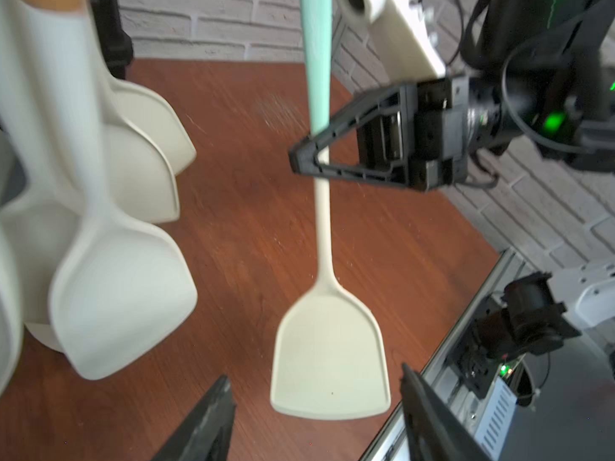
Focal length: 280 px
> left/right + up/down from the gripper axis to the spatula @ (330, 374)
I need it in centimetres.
Go 0.9 cm to the right and 11.8 cm down.
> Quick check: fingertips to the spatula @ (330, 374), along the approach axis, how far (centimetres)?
Close to 9.0 cm.
